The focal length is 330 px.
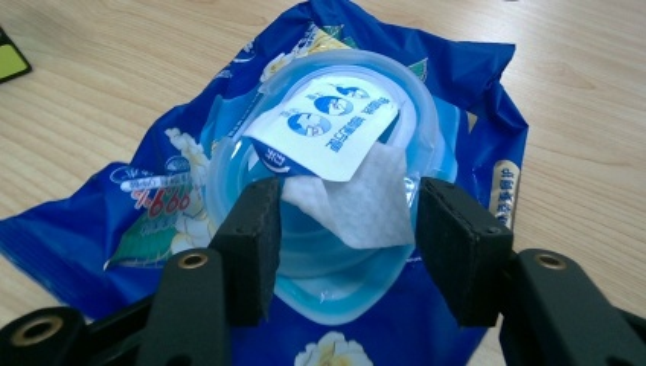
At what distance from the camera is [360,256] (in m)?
0.12

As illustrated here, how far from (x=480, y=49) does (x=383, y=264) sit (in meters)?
0.13

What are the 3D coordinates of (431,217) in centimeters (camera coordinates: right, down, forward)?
(2.9, 0.9, 8.7)

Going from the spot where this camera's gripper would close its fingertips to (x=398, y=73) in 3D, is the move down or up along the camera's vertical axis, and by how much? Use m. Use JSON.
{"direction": "up", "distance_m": 0.056}

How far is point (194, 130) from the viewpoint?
0.509 feet

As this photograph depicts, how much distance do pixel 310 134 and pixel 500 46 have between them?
0.12 meters

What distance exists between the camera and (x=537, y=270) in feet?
0.20

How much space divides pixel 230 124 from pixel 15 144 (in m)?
0.10

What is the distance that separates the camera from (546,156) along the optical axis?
181 mm

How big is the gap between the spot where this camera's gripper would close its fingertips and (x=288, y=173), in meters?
0.02

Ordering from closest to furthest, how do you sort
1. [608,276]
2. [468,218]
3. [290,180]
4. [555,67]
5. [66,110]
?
[468,218] → [290,180] → [608,276] → [66,110] → [555,67]

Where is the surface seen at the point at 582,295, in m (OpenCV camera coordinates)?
(0.045, 0.019, 0.057)

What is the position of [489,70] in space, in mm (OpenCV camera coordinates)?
(86, -57, 168)

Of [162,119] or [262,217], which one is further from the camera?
[162,119]

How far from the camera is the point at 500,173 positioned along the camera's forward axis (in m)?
0.15

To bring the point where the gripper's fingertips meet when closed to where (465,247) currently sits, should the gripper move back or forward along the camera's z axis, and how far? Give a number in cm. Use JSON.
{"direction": "back", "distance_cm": 4.2}

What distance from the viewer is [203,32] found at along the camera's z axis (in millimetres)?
210

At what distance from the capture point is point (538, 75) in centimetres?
22.0

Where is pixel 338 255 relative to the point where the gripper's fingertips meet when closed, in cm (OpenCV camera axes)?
(-0.3, 1.9, 0.5)

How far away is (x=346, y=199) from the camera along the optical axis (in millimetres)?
115

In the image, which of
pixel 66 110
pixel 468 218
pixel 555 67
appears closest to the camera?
pixel 468 218

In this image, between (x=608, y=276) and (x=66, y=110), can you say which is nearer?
(x=608, y=276)

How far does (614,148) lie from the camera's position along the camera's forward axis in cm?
18.9

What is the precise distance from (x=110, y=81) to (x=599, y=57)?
1.065 ft

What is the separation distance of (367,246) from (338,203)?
1.7 cm

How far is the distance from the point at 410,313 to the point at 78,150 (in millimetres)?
163

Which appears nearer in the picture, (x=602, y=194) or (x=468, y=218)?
(x=468, y=218)
